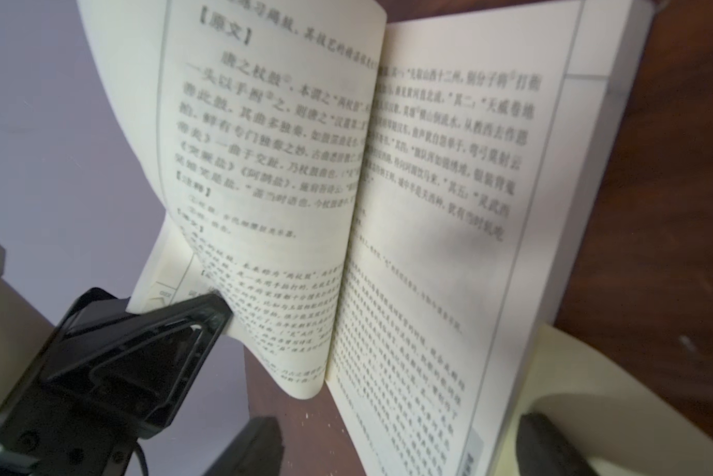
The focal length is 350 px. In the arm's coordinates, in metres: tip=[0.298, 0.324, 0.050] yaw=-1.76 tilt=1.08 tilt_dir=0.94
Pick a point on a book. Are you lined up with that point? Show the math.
Book: at (374, 164)
Going straight down, the gripper lands at: (467, 394)
Offset right in the image ≈ -0.052 m
Offset up in the image ≈ 0.070 m
Image right, in the arm's axes = (cos(yaw), sin(yaw)) = (cos(-1.76), sin(-1.76)) = (-0.188, -0.982)
Image up, in the arm's axes = (-sin(yaw), cos(yaw)) = (0.982, -0.188)
Move = offset right · image right + offset up · image up = -0.052 · (-0.188, -0.982) + 0.070 · (0.982, -0.188) = (0.079, 0.038) m
Target = tip + move = (0.298, 0.324) + (0.079, 0.038) = (0.377, 0.362) m
Length of the move = √(0.079² + 0.038²) = 0.088 m
Lined up (within 0.02 m)? 0.088 ≥ 0.02, so no
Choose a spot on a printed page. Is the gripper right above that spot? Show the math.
Printed page: at (502, 89)
Going straight down, the gripper lands at: (467, 394)
Offset right in the image ≈ 0.013 m
Offset up in the image ≈ 0.084 m
Image right, in the arm's axes = (cos(yaw), sin(yaw)) = (cos(-1.76), sin(-1.76)) = (-0.188, -0.982)
Image up, in the arm's axes = (-sin(yaw), cos(yaw)) = (0.982, -0.188)
Move = offset right · image right + offset up · image up = 0.013 · (-0.188, -0.982) + 0.084 · (0.982, -0.188) = (0.080, -0.029) m
Target = tip + move = (0.298, 0.324) + (0.080, -0.029) = (0.378, 0.295) m
Length of the move = √(0.080² + (-0.029)²) = 0.085 m
Lined up (within 0.02 m)? 0.085 ≥ 0.02, so no
